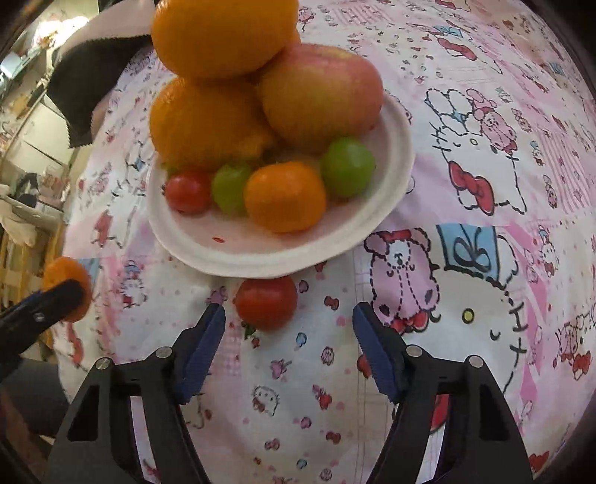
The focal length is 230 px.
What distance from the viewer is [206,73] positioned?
87mm

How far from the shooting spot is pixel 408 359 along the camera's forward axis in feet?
0.21

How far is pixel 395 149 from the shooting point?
123 millimetres

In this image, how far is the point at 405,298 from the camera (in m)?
0.12

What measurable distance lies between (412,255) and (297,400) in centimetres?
10.7

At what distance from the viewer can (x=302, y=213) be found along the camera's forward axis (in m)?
0.12

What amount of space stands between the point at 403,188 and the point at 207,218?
125mm

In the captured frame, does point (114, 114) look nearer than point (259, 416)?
No

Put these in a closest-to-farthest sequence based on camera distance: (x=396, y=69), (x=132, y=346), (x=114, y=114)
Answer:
1. (x=132, y=346)
2. (x=396, y=69)
3. (x=114, y=114)

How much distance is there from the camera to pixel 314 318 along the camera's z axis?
0.13 m

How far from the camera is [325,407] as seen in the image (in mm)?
106

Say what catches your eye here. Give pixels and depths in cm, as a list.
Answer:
- white plate (348,228): 11.2 cm
- pink cartoon-print cloth (484,260): 10.1 cm
- cherry tomato (266,302): 11.3 cm
- apple (320,93): 9.8 cm

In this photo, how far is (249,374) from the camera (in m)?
0.12

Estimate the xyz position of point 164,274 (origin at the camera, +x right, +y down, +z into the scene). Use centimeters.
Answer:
(-9.2, 2.0, 15.3)

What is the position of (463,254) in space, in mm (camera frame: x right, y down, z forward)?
(103, 4, 107)

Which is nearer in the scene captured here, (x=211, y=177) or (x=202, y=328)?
(x=202, y=328)

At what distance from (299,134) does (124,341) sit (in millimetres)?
201

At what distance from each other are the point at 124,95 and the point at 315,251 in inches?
17.68
